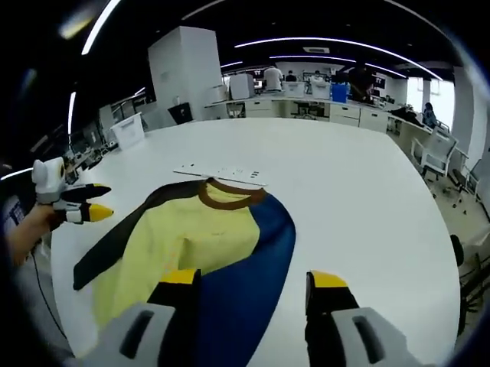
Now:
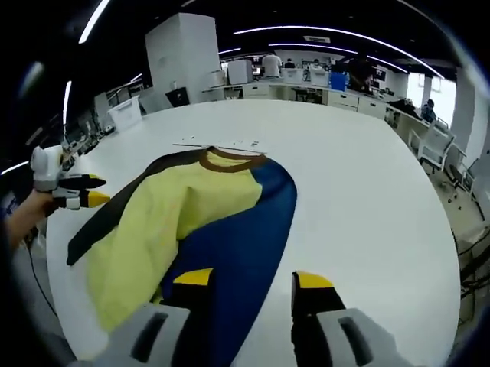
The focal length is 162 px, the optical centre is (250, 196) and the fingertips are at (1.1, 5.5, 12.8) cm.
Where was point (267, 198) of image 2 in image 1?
[265, 243]
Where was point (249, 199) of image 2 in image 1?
[246, 245]
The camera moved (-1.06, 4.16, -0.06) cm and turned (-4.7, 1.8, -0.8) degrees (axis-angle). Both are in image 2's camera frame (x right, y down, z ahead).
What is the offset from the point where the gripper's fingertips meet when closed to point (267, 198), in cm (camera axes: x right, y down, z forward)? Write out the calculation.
Same point in image 1: (265, 243)
Lens distortion: small
Without the rotation = (265, 243) rotated by (4.7, -1.8, 0.8) degrees = (259, 229)
Shift in y = 229 − 198 = 31 px
Pixels from centre = 229 − 196 = 33 px
Depth = (focal length × move down − pixels from centre × move ahead) / shift = (162 × 4.16 − 33 × (-0.06)) / 31 = (673.92 − (-1.98)) / 31 = 675.9 / 31 = 21.8 cm
Right of the camera = (x − centre x) × depth / focal length = (267 − 250) × 21.8 / 162 = 2.3 cm
Down from the camera = (y − centre y) × depth / focal length = (198 − 196) × 21.8 / 162 = 0.3 cm
Offset = (right, down, depth) − fingertips = (2.3, 0.3, 21.8) − (1.1, 5.5, 12.8) = (1.2, -5.2, 9.0) cm
Is that point where the fingertips would close? no
